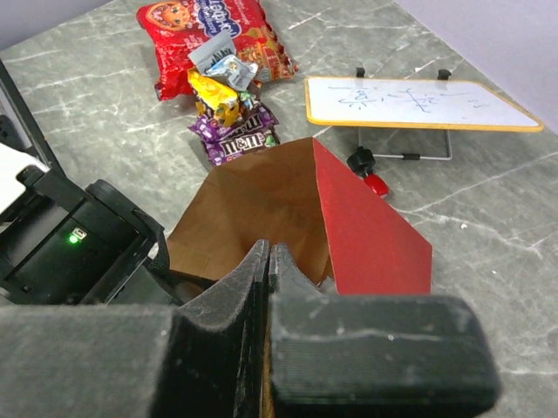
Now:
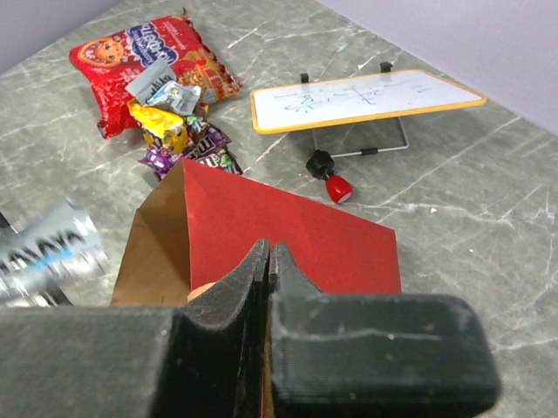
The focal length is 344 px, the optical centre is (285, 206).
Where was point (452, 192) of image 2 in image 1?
[487, 211]
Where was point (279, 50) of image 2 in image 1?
[339, 39]
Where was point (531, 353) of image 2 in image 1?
[533, 381]
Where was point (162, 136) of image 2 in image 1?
[216, 108]
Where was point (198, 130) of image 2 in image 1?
[249, 107]
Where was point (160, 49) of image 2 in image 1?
[225, 20]
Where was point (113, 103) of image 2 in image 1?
[173, 67]
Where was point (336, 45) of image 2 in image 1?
[397, 44]
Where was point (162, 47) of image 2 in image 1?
[227, 19]
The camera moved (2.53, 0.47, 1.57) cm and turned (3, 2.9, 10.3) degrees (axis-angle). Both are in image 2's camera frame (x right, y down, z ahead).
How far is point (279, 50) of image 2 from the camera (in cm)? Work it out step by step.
In image 1: (339, 39)
Lens distortion: small
Corrected for the turn = (339, 39) rotated by (-3, -2.9, -10.3) degrees = (292, 56)
Shift in x = 292 - 279 = 13 px
Pixels from centre = 292 - 285 = 7 px
Depth = (focal length * move right - pixels from centre * move ahead) / shift = (344 * 2.53 - 7 * 1.57) / 13 = (870.32 - 10.99) / 13 = 859.33 / 13 = 66.1 cm
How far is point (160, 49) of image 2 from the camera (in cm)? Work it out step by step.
In image 1: (225, 20)
Lens distortion: small
Corrected for the turn = (225, 20) rotated by (-3, -2.9, -10.3) degrees = (178, 55)
Shift in x = 178 - 160 = 18 px
Pixels from centre = 178 - 285 = -107 px
Depth = (focal length * move right - pixels from centre * move ahead) / shift = (344 * 2.53 - (-107) * 1.57) / 18 = (870.32 - (-167.99)) / 18 = 1038.31 / 18 = 57.7 cm
